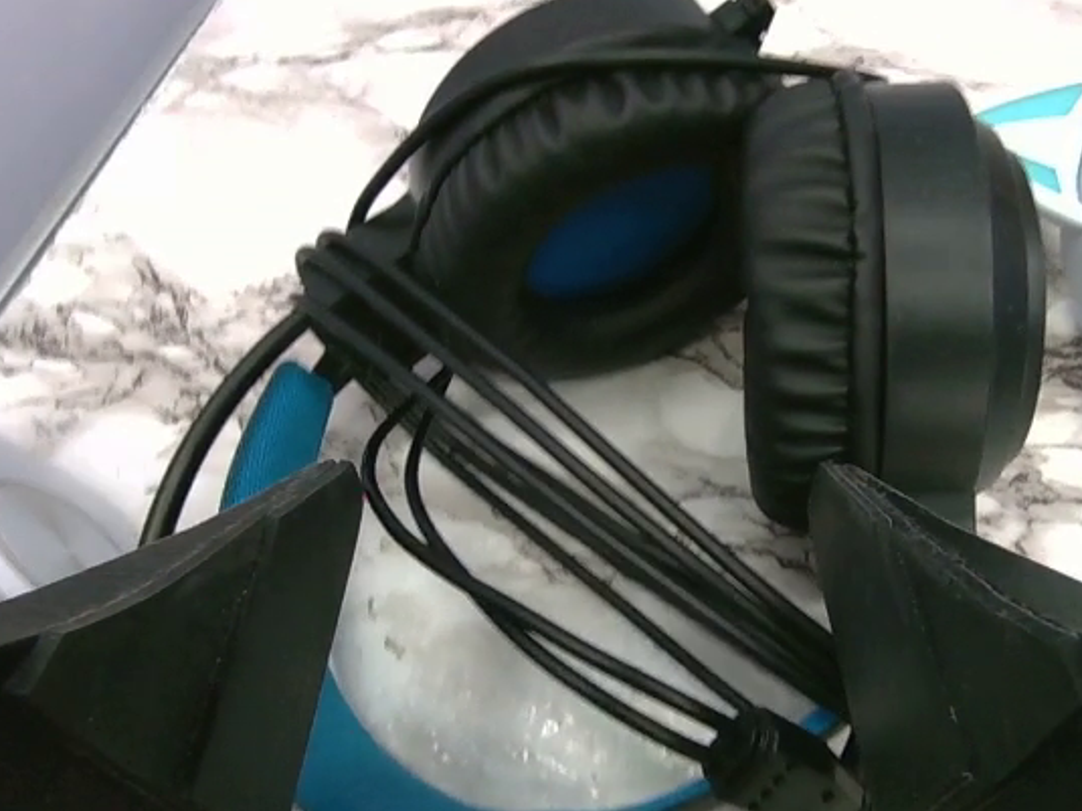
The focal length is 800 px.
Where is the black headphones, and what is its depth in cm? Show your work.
Position in the image: (609, 207)
Endpoints: (436, 289), (1043, 304)
Apparent size = sqrt((1043 - 436)**2 + (304 - 289)**2) = 607 px
Actual size ~ 12.7 cm
Distance from the camera = focal length * actual size / apparent size = 800 * 12.7 / 607 = 16.7 cm
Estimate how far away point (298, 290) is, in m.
0.27
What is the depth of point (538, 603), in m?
0.21
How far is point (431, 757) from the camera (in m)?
0.19
